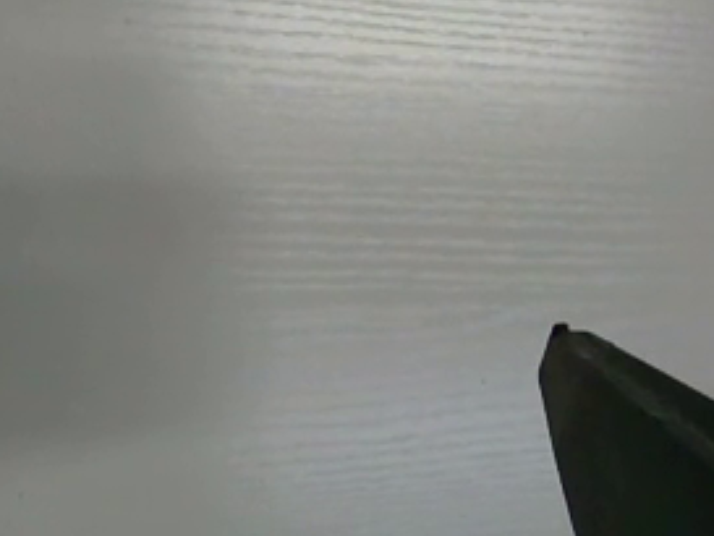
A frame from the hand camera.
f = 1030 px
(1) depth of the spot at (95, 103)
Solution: 24.1 centimeters
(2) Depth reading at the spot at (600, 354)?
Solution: 13.2 centimeters
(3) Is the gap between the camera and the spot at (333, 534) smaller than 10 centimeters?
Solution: no
